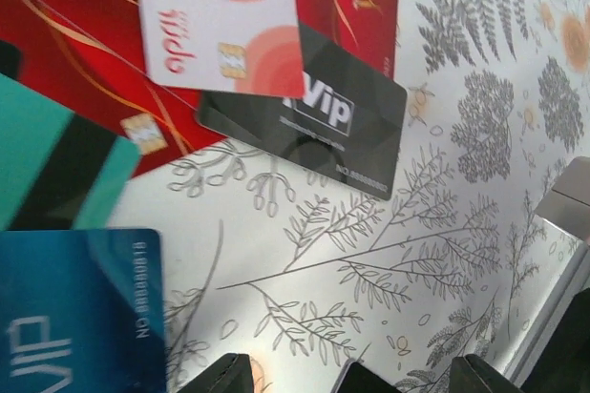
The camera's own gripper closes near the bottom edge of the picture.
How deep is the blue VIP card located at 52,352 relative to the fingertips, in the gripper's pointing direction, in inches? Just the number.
0.3
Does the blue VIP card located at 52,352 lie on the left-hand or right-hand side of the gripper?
left
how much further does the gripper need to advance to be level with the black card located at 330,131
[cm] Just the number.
9.0
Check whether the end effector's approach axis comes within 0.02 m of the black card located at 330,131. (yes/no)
No.
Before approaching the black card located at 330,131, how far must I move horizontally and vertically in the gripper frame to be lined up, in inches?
left: 0.3 and up: 1.5
